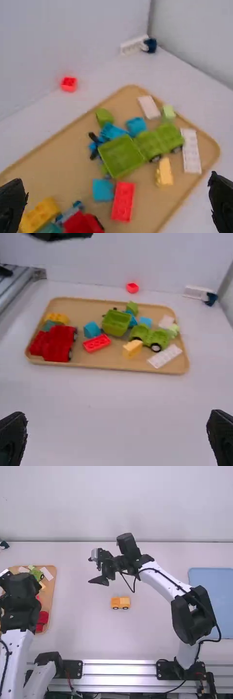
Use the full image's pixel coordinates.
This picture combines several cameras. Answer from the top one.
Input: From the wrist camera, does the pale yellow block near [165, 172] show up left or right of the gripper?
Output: Going by the photo, right.
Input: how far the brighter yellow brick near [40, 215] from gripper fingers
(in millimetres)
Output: Close to 270 millimetres.
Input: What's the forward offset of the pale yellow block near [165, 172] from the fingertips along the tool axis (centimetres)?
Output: Still 18.6 centimetres.
